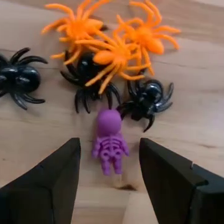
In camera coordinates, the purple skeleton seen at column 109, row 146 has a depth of 10cm.
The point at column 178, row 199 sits 7cm from the camera.
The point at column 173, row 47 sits 10cm from the camera.
